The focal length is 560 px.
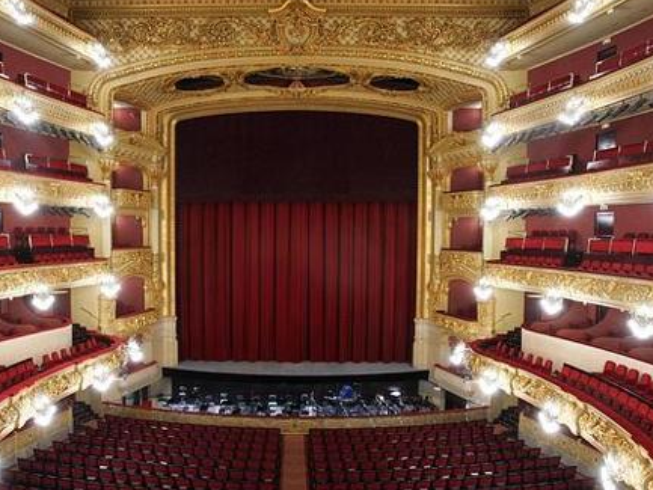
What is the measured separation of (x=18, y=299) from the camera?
46.4ft

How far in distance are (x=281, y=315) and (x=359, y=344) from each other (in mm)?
2759

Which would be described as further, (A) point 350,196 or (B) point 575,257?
(A) point 350,196

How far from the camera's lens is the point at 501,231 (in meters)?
16.0

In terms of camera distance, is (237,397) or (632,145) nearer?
(632,145)

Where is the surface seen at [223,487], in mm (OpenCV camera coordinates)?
(-1714, 4048, 9270)

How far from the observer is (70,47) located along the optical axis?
13.3 m

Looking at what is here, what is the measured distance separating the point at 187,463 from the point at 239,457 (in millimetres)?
1024

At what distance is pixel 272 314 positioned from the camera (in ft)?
61.5

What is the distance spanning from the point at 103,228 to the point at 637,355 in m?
13.1

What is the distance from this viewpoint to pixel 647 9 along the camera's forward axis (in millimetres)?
12174

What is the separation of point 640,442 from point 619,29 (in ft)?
30.8

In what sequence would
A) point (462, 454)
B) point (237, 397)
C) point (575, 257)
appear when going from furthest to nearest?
point (237, 397), point (575, 257), point (462, 454)

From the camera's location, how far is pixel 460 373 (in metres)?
16.4

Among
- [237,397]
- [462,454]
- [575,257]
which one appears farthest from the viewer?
[237,397]

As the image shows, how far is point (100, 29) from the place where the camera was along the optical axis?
14.2 m

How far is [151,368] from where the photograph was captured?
55.5ft

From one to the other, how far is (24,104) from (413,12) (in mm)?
9433

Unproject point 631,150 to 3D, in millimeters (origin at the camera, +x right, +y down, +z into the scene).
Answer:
(6410, -2005, 12403)

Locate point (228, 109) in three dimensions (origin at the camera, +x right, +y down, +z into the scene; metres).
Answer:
(-3.17, -4.37, 18.00)

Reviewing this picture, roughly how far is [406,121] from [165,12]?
8267mm

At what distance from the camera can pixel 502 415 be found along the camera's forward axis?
1453 centimetres

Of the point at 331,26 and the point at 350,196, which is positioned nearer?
the point at 331,26
